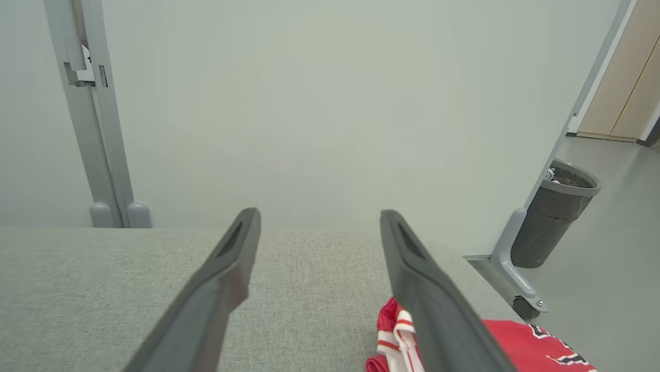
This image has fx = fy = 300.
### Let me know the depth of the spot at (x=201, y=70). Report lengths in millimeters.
510mm

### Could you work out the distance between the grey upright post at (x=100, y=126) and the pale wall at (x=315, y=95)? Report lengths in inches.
15.6in

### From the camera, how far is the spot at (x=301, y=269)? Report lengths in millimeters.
312mm

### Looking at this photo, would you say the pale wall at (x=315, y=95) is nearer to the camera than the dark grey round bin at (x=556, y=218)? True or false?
True

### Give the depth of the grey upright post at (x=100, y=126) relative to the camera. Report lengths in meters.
0.513m

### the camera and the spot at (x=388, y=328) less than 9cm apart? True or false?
False

